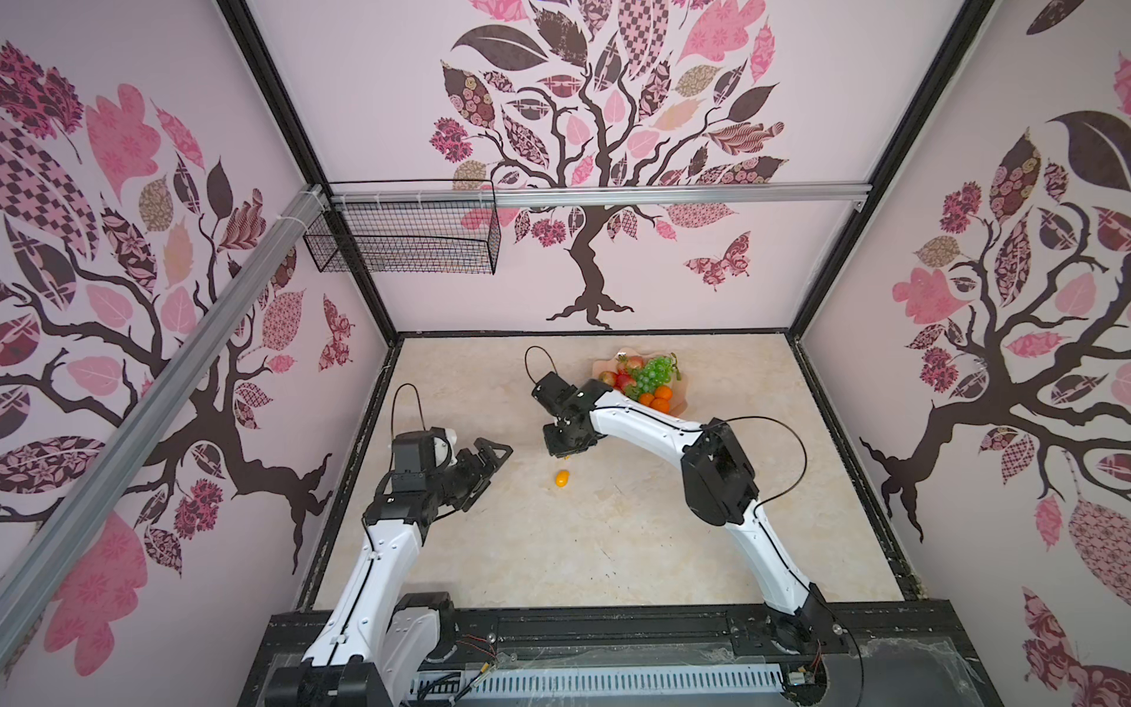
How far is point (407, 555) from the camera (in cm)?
54.1
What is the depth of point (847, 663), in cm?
73.3
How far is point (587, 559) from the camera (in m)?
0.849
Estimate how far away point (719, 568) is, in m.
0.832
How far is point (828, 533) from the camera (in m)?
0.883
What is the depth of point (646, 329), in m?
1.275
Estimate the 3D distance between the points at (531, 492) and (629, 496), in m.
0.213
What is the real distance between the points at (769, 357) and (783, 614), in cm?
70.0
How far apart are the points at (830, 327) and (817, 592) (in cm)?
74.4
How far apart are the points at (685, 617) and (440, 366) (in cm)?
83.0
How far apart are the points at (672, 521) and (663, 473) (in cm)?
10.8
